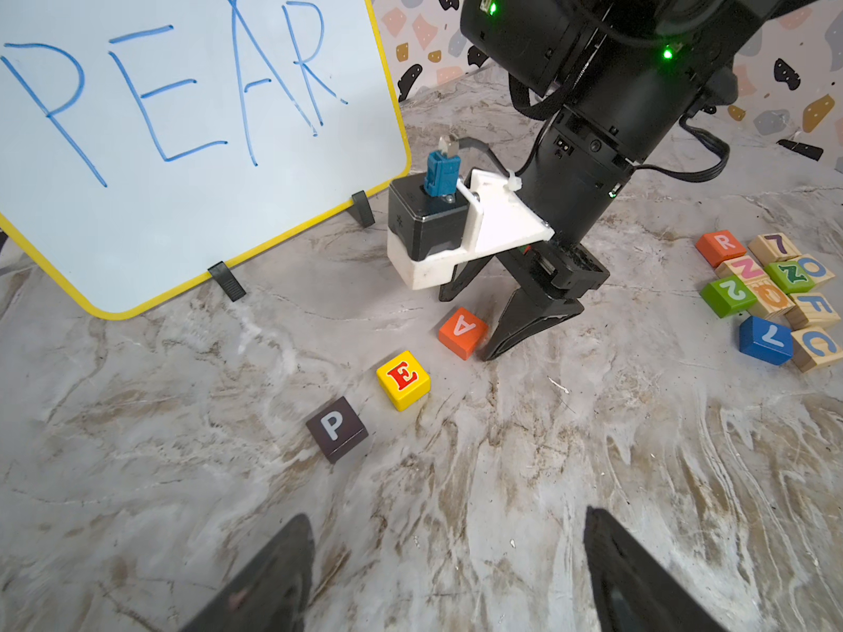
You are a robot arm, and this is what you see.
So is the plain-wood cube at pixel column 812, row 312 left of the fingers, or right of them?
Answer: My answer: right.
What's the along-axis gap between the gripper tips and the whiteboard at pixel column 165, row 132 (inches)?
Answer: About 8.8in, forward only.
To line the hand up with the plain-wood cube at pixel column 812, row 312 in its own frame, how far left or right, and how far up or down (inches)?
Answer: You'd move 12.2in right and 1.5in down.
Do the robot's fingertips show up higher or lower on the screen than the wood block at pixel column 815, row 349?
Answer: The robot's fingertips are lower in the photo.
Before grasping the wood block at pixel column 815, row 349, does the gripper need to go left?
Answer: no
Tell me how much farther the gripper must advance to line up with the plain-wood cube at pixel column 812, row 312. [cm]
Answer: Roughly 21.6cm ahead of the tips.
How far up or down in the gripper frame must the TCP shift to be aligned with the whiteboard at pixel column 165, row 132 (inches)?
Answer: You'd move 3.6in up.
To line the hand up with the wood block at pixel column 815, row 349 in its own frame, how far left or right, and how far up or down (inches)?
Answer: Move the gripper 11.5in right and 2.2in down.
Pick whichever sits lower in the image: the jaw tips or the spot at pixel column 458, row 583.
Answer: The spot at pixel column 458, row 583 is lower in the image.
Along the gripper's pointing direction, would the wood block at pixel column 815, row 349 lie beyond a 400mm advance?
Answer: no
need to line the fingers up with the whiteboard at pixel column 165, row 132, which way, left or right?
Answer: Should be left.
